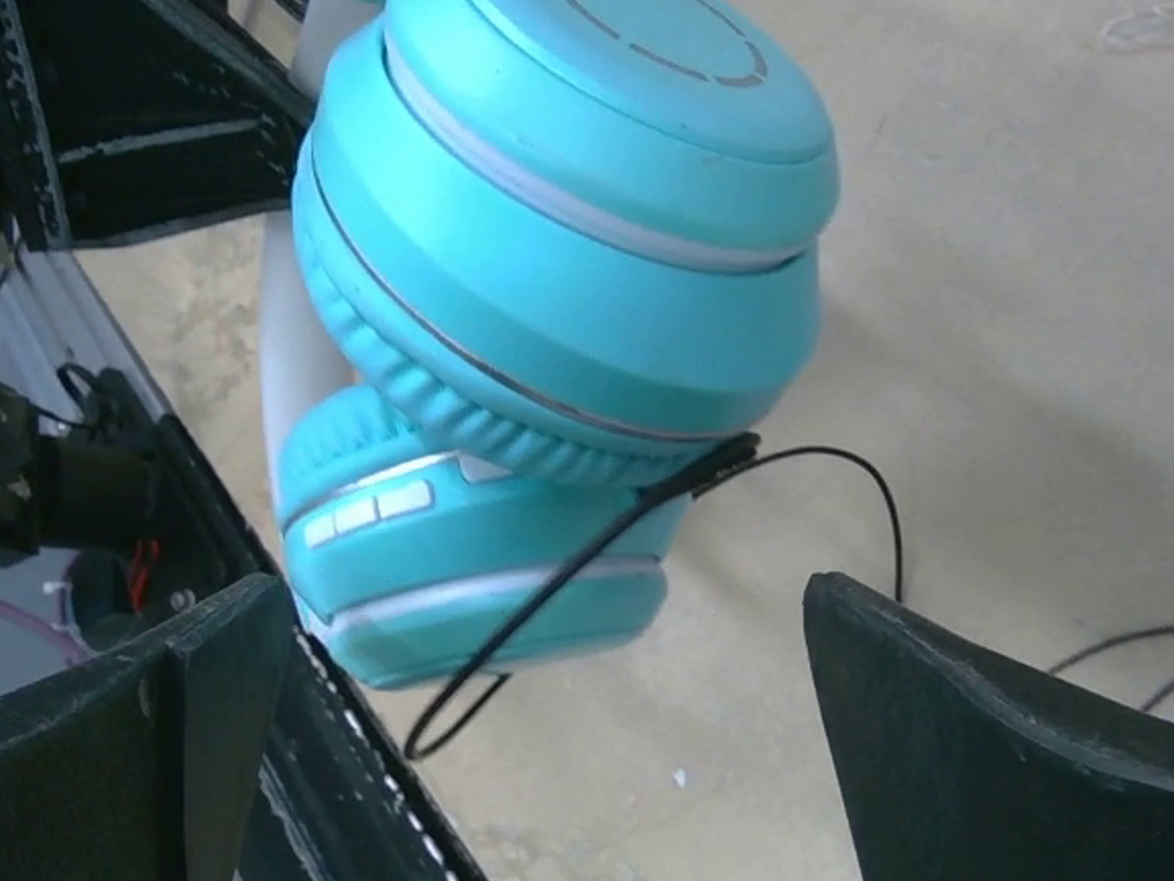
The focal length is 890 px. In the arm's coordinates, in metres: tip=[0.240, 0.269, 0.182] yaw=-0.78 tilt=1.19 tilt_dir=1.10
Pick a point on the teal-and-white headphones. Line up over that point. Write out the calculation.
Teal-and-white headphones: pixel (564, 190)
Going straight down, the gripper lands at: (544, 588)
Error right in the image ≈ 0.033 m
Error up in the image ≈ 0.044 m
Image right, in the arm's axes = (cos(yaw), sin(yaw)) = (cos(-0.78), sin(-0.78)) = (0.711, -0.703)
Image up, in the arm's axes = (-sin(yaw), cos(yaw)) = (0.703, 0.711)
Move = error right · image right + error up · image up = 0.033 · (0.711, -0.703) + 0.044 · (0.703, 0.711) = (0.054, 0.008) m
Target = tip + move = (0.240, 0.269) + (0.054, 0.008) = (0.294, 0.277) m
Length of the move = √(0.054² + 0.008²) = 0.055 m
Lined up before the move (within 0.02 m)? 0.055 ≥ 0.02, so no
